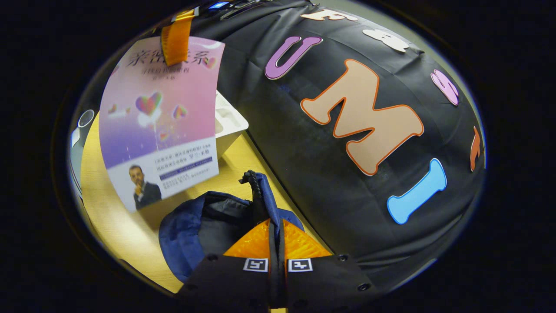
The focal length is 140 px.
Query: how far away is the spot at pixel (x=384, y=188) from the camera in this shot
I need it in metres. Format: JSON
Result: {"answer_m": 0.357}
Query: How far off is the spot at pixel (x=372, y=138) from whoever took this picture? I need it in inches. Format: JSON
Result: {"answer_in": 14.1}
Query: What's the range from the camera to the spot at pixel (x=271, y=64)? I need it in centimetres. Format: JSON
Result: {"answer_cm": 48.2}
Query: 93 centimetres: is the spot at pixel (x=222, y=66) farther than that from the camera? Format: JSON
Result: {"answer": false}
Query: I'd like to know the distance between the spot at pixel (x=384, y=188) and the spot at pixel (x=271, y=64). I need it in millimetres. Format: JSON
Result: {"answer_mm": 708}
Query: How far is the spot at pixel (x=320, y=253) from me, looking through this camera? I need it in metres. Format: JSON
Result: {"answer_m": 0.072}
